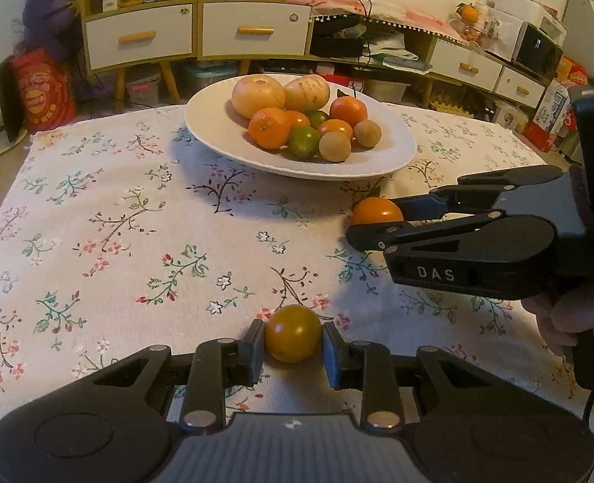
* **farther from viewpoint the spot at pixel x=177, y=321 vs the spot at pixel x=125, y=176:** The spot at pixel x=125, y=176
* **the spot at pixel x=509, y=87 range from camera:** 1230 mm
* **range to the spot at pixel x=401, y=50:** 1063 mm
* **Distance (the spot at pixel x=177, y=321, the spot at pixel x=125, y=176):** 145 mm
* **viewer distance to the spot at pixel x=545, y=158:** 1371 mm
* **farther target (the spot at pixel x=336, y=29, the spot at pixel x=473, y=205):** The spot at pixel x=336, y=29
